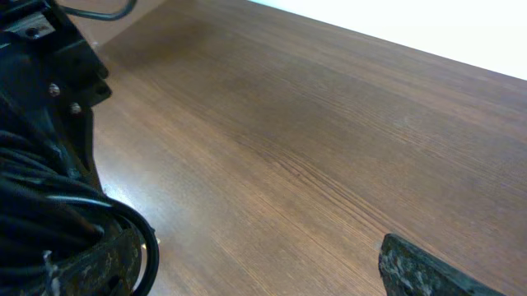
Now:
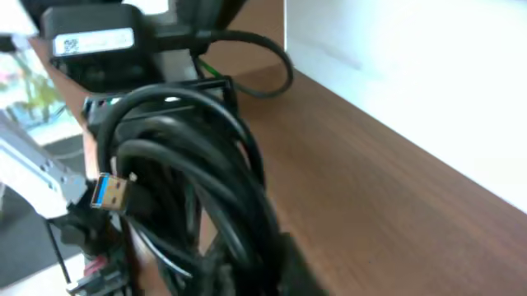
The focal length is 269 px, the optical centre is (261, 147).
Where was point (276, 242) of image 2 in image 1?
on the gripper
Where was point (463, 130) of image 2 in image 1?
out of view
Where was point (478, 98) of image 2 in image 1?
out of view
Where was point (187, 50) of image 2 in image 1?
moved
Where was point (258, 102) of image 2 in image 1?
[175, 38]
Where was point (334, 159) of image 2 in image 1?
[270, 72]
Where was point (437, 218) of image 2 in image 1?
[380, 94]
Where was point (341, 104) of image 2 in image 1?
[263, 11]
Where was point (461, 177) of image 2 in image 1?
[395, 46]
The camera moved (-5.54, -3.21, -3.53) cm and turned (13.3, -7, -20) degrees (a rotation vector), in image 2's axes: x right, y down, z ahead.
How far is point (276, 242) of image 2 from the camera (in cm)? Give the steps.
In image 1: it moves with the camera, so can't triangulate
Depth by eye ≈ 8.5 cm
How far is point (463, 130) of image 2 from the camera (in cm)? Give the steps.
In image 1: out of view, so can't triangulate
Depth by eye ≈ 60.4 cm
